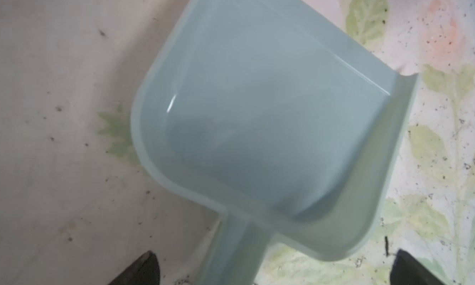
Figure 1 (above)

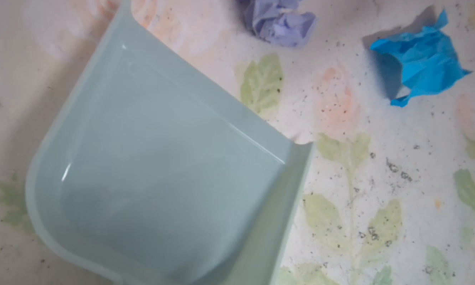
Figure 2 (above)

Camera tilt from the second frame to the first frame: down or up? down
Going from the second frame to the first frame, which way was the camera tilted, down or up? down
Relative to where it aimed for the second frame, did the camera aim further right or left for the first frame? left
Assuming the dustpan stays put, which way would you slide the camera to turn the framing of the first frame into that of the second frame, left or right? right
